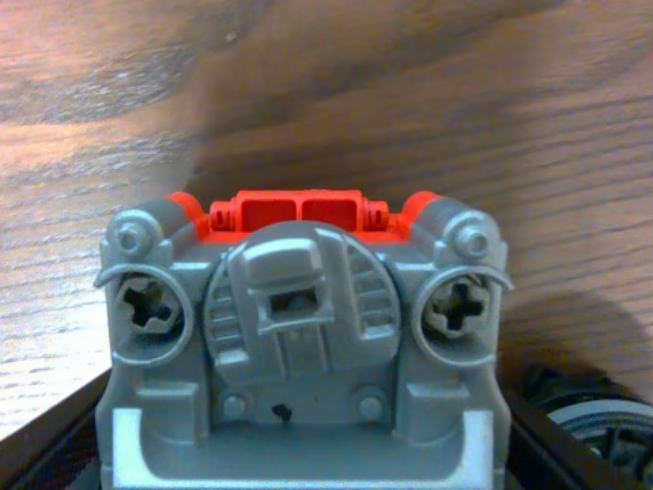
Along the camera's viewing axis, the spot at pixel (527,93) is 108 millimetres out.
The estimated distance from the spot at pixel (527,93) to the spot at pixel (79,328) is 128 millimetres.
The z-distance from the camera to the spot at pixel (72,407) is 71 millimetres.
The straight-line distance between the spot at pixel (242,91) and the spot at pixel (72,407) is 75 millimetres.
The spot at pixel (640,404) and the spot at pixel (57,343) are 141 millimetres apart.
